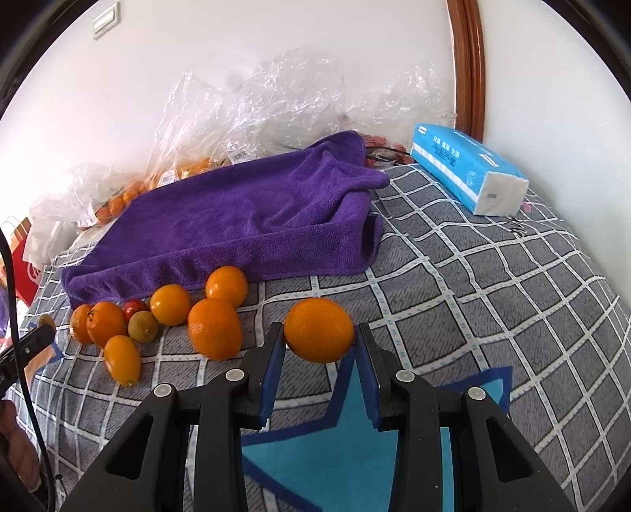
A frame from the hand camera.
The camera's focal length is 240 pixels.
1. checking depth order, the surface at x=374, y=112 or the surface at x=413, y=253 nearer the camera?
the surface at x=413, y=253
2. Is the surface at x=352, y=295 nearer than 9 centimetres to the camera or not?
no
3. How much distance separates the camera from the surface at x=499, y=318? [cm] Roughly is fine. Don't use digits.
thirteen centimetres
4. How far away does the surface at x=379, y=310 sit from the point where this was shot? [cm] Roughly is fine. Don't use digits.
fifteen centimetres
